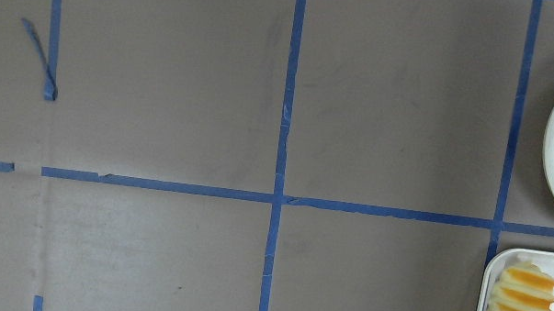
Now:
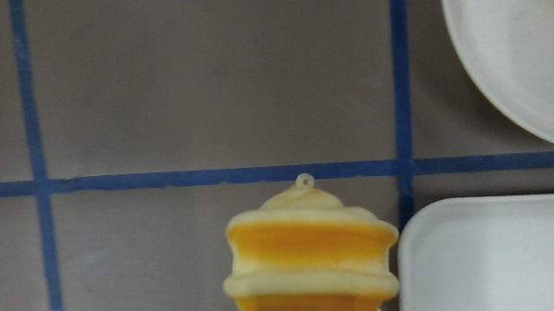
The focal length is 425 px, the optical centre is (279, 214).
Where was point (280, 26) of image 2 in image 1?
[444, 132]
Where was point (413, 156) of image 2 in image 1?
[503, 220]
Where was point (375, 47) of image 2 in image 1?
[494, 154]
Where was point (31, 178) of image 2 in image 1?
[273, 192]
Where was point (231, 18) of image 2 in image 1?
[416, 122]
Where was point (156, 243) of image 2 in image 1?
[341, 245]
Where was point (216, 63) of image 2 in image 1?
[402, 146]
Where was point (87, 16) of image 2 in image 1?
[331, 103]
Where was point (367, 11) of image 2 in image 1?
[495, 133]
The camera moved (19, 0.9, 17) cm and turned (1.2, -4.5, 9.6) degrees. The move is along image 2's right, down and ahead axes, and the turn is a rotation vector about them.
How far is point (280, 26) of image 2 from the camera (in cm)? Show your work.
In image 1: (444, 132)
Lens distortion: small
Corrected for the turn = (444, 132) rotated by (-1.2, 4.5, -9.6) degrees = (467, 109)
Parallax in x = 467 - 280 = 187 px
Pixels from centre = 467 - 279 = 188 px
Depth = (focal length * move right - pixels from centre * move ahead) / parallax = (425 * 19 - 188 * 17) / 187 = (8075 - 3196) / 187 = 4879 / 187 = 26.1 cm
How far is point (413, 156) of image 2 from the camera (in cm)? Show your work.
In image 1: (503, 220)
Lens distortion: small
Corrected for the turn = (503, 220) rotated by (-1.2, 4.5, -9.6) degrees = (546, 187)
Parallax in x = 546 - 413 = 133 px
Pixels from centre = 546 - 279 = 267 px
Depth = (focal length * move right - pixels from centre * move ahead) / parallax = (425 * 19 - 267 * 17) / 133 = (8075 - 4539) / 133 = 3536 / 133 = 26.6 cm
